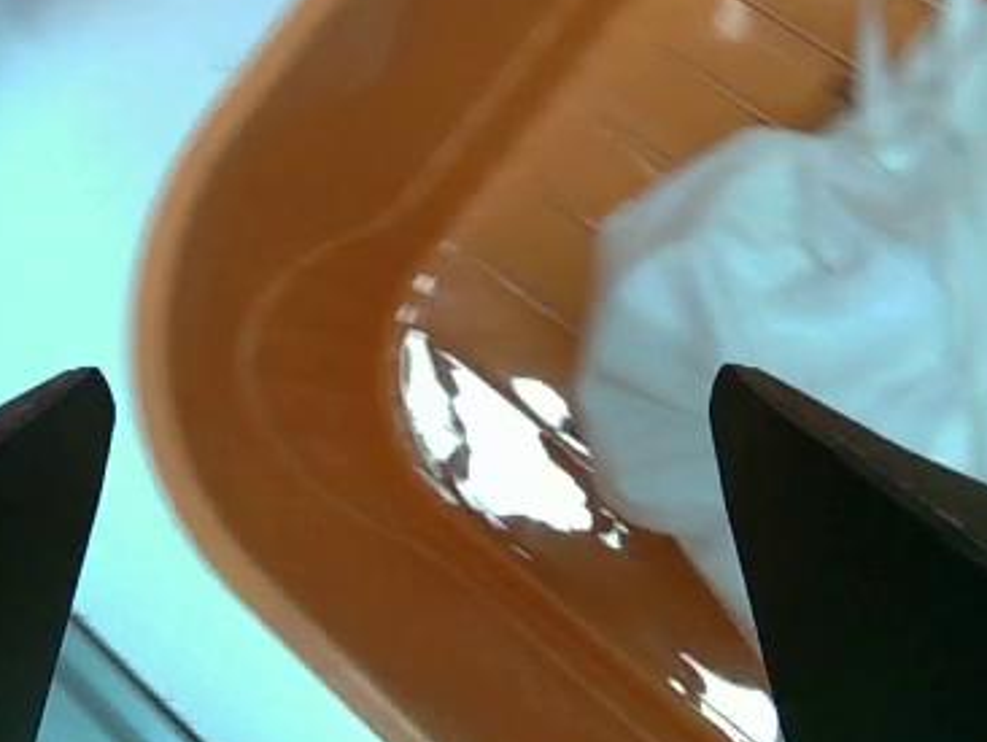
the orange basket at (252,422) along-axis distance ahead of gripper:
5.7 centimeters
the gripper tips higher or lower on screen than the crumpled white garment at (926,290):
lower
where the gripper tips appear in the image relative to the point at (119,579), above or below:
above
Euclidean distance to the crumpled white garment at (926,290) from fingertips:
19.9 centimeters
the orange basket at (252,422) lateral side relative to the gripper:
left
